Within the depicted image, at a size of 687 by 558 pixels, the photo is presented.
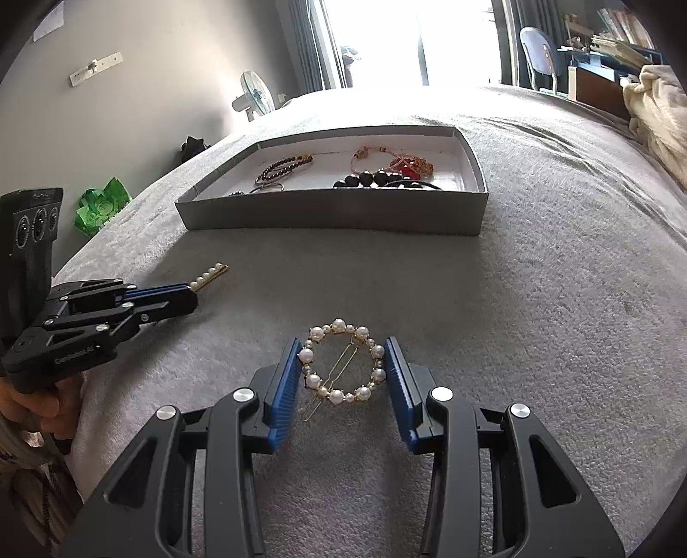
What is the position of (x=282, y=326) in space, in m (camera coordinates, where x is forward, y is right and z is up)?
(0.146, -0.033, -0.025)

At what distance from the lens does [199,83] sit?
3.976 ft

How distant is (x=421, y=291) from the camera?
0.148 meters

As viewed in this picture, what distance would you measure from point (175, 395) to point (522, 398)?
17.5 cm

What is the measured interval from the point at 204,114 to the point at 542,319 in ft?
6.495

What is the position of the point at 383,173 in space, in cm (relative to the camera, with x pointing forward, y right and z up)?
(23.9, 4.2, 10.5)

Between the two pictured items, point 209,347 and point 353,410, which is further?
point 209,347

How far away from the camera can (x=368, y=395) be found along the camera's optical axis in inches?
4.07

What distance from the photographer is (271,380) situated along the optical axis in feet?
0.292

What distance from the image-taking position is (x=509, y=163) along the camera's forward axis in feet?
0.803

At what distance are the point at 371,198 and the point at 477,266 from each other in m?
0.084

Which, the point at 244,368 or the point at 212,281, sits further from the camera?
the point at 212,281

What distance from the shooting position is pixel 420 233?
0.602 feet

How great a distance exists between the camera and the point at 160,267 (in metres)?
0.216

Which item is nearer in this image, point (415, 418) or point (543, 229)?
point (415, 418)

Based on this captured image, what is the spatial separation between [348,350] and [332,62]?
9.194 ft

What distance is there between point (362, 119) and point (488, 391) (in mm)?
531

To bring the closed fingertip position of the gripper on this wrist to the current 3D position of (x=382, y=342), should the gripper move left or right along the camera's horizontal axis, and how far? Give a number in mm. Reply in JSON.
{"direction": "right", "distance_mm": 20}

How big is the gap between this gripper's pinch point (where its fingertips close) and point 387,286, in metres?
0.050

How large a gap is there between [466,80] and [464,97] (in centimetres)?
198.5

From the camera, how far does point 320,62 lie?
1813 mm

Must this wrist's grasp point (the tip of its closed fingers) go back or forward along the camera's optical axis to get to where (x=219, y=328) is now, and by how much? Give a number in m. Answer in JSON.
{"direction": "forward", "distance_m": 0.021}

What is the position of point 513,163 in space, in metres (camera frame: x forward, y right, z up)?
(0.245, 0.210, 0.143)

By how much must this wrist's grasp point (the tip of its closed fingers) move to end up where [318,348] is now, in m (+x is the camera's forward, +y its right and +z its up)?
(0.000, -0.012, 0.003)

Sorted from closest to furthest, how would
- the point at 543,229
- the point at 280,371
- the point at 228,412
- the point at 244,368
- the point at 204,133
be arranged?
the point at 228,412 < the point at 280,371 < the point at 244,368 < the point at 543,229 < the point at 204,133

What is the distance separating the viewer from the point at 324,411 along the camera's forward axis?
0.356 ft

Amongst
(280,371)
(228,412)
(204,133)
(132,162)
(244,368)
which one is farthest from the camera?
(204,133)
